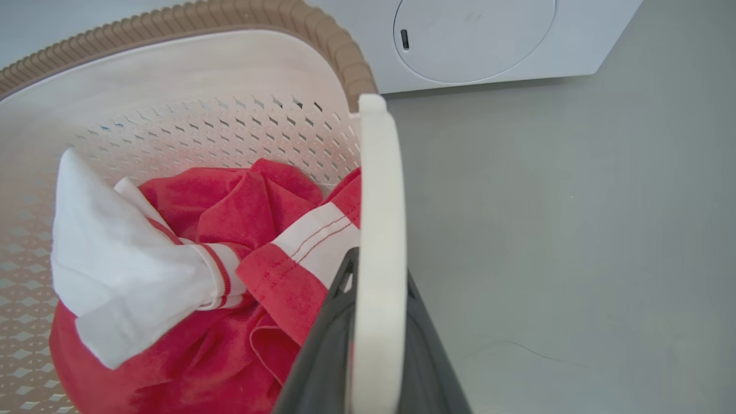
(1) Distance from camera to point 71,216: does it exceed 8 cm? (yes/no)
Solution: Yes.
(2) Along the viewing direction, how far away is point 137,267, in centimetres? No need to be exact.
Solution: Its depth is about 14 cm.
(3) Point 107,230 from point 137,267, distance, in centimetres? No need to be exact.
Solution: It's about 3 cm.
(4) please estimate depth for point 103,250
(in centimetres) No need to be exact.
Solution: It's about 15 cm away.
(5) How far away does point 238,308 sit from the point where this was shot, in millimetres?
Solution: Looks like 160 mm.
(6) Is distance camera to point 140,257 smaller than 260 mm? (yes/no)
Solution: Yes.
